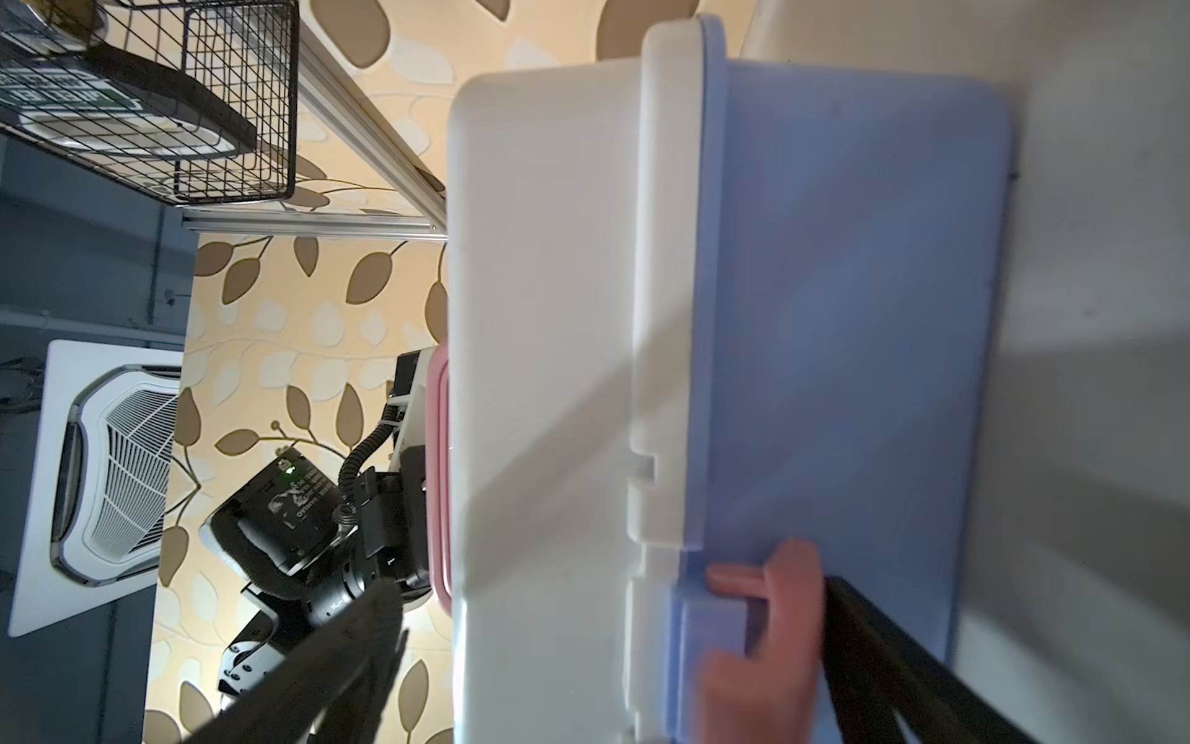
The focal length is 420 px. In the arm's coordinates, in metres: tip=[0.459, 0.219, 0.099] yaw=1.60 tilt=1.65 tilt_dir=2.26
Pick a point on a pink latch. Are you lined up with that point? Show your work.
Pink latch: pixel (796, 611)
Going straight down, the gripper lands at: (603, 599)
Offset right in the picture: about 0.002 m
Offset up in the picture: about -0.013 m
Picture right, in the arm's axes = (cos(yaw), sin(yaw)) = (cos(1.60), sin(1.60)) = (-0.029, 1.000)
Picture up, in the arm's axes = (-sin(yaw), cos(yaw)) = (-1.000, -0.029)
Move = offset right * picture right + offset up * picture up = 0.002 * (-0.029, 1.000) + (-0.013) * (-1.000, -0.029) = (0.013, 0.002) m
Target = tip + move = (0.459, 0.219) + (0.013, 0.002) = (0.472, 0.221) m
Distance to move = sqrt(0.013^2 + 0.002^2) = 0.013 m
Lined up (within 0.02 m)? 0.013 < 0.02, so yes
